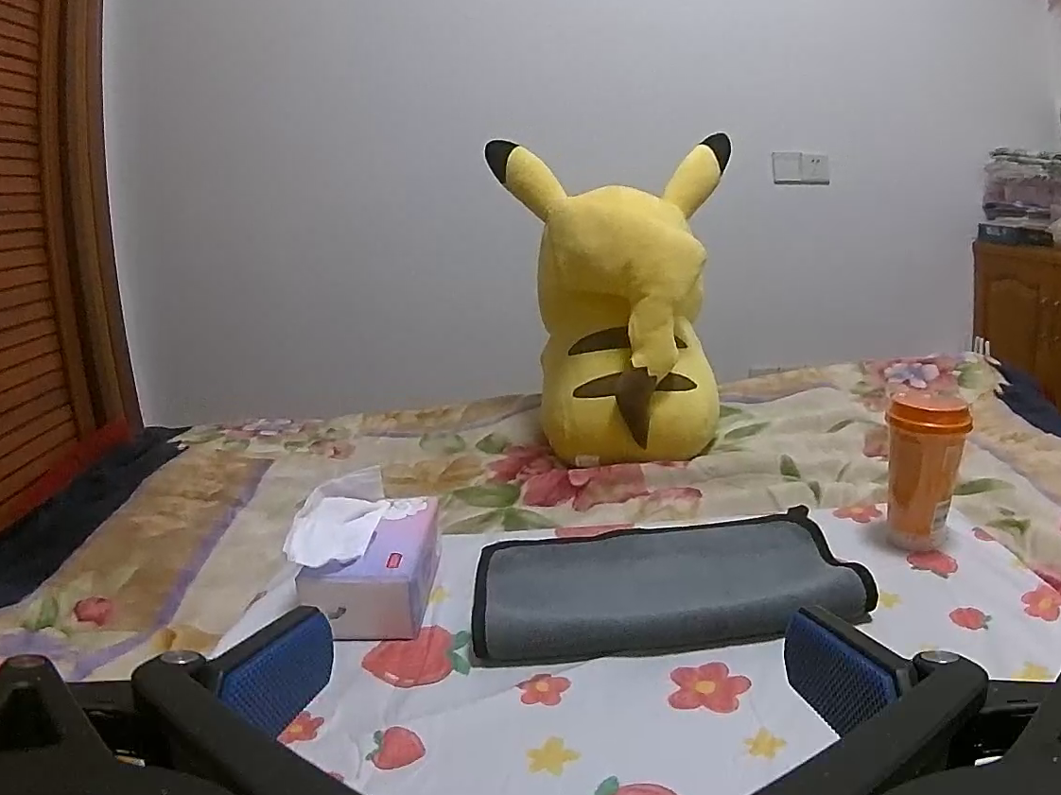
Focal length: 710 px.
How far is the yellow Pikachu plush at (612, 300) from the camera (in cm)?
91.4
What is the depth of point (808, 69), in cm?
167.7
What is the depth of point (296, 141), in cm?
166.3
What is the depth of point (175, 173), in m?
1.655
